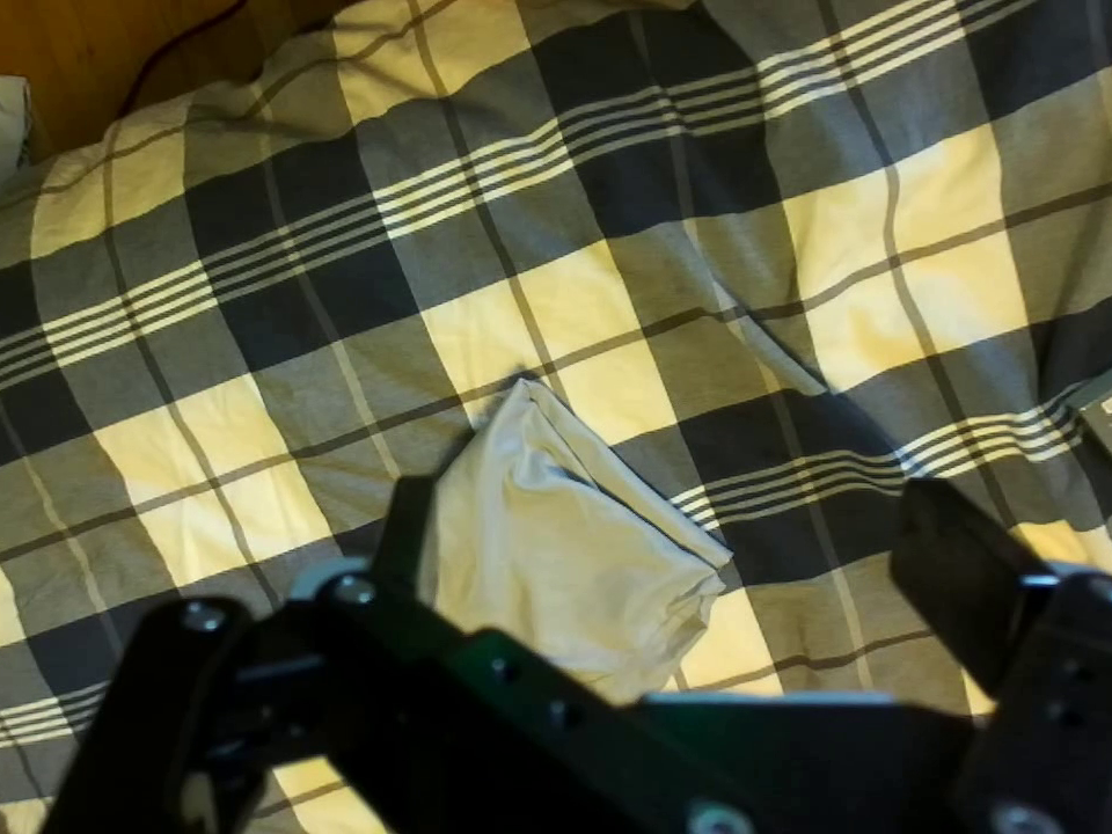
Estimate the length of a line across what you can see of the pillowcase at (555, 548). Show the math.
Real span ≈ 25.6 cm
Edges: (449, 467), (688, 650)
Span in the image = √((688 − 449)² + (650 − 467)²) = 301 px
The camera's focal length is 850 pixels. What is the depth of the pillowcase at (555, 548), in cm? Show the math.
Depth = focal length × real span ÷ span in the image = 850 × 25.6 ÷ 301 = 72.3 cm
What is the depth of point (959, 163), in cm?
59.8
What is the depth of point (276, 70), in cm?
70.0
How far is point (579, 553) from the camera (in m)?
0.696
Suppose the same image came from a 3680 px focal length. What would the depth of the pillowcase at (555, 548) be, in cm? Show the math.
Depth = focal length × real span ÷ span in the image = 3680 × 25.6 ÷ 301 = 313.0 cm
